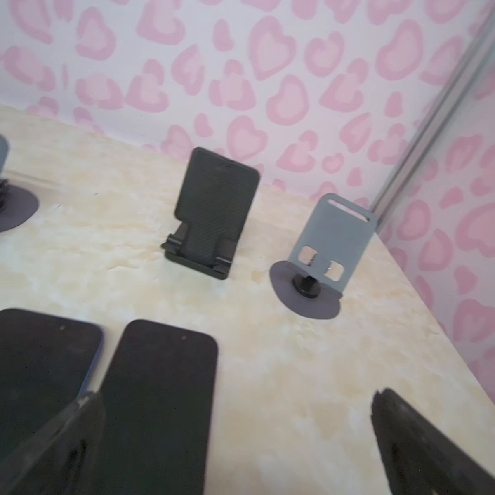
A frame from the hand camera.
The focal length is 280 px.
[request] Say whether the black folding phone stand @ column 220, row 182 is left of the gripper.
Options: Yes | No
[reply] Yes
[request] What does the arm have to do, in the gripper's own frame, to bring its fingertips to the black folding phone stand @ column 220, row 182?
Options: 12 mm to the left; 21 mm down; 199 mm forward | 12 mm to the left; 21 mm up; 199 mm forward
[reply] 12 mm to the left; 21 mm up; 199 mm forward
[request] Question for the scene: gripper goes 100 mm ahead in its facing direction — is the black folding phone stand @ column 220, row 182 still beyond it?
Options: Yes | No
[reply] Yes
